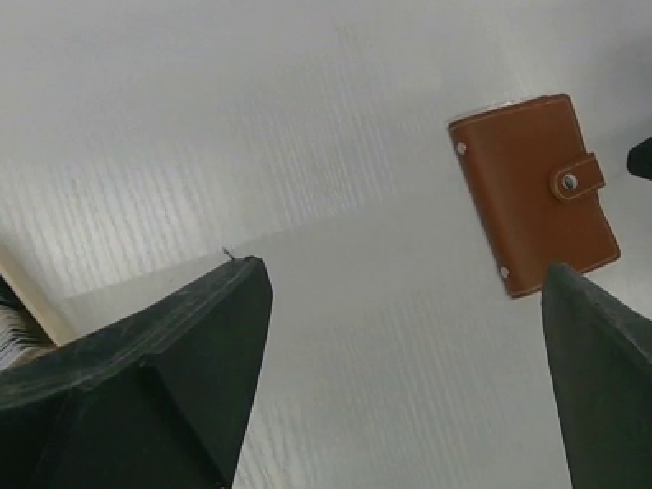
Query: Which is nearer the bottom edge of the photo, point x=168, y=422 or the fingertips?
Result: Point x=168, y=422 is closer to the bottom edge than the fingertips.
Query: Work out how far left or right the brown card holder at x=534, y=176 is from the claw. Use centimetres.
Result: Something like 6.6 cm right.
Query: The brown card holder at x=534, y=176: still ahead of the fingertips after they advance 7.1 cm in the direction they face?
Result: Yes.
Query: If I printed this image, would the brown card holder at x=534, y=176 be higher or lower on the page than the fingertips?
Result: In the image, the brown card holder at x=534, y=176 appears higher than the fingertips.
